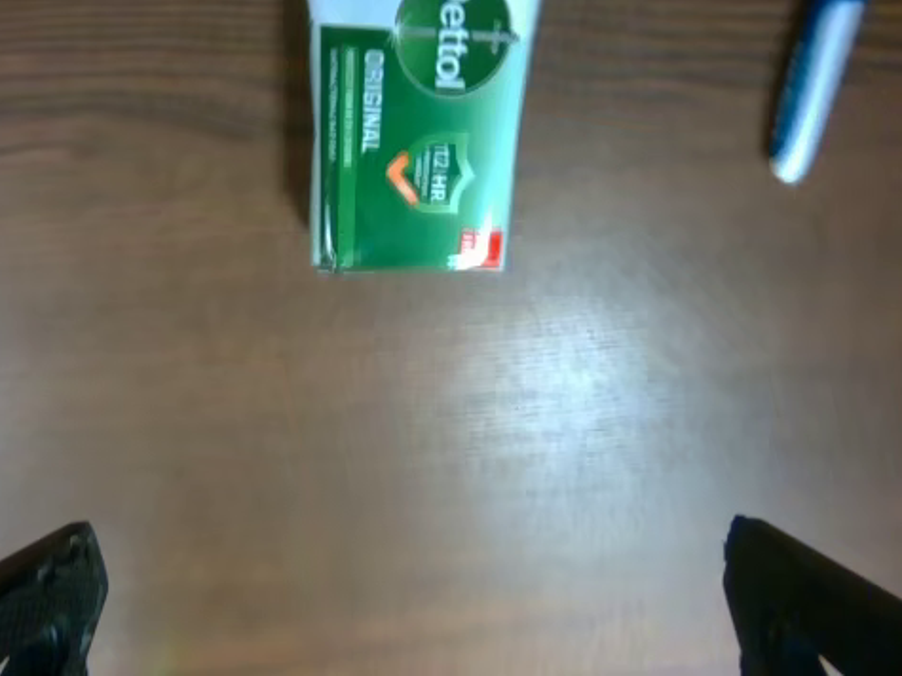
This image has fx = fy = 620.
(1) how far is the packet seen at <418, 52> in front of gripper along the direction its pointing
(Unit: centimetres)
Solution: 8.9 centimetres
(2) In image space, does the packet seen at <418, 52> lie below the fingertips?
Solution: no
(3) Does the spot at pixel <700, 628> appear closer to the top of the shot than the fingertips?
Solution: no
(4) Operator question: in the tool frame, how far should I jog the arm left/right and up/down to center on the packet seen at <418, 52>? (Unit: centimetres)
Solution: 0.4 centimetres to the right, 7.1 centimetres up
